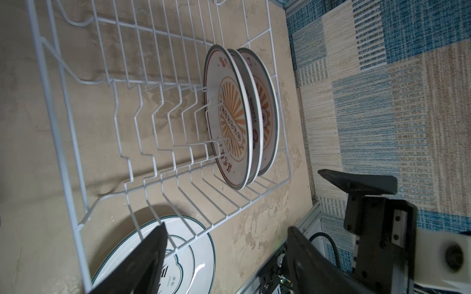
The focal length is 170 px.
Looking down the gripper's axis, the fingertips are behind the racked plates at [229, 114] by 7.5 in.
